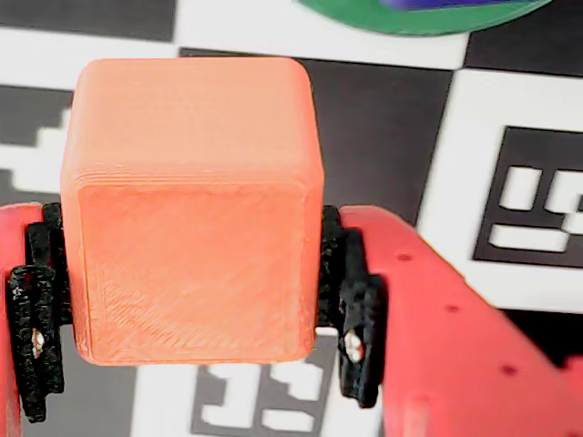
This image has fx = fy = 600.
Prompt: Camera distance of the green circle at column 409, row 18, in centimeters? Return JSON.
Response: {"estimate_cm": 12.1}

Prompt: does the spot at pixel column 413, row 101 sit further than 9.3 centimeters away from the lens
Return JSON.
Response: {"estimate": true}

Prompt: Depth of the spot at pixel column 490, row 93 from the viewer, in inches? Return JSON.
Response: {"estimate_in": 5.1}

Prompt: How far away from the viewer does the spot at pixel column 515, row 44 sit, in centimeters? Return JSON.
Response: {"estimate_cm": 12.5}

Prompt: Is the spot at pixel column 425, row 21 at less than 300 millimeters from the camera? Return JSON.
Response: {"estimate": true}

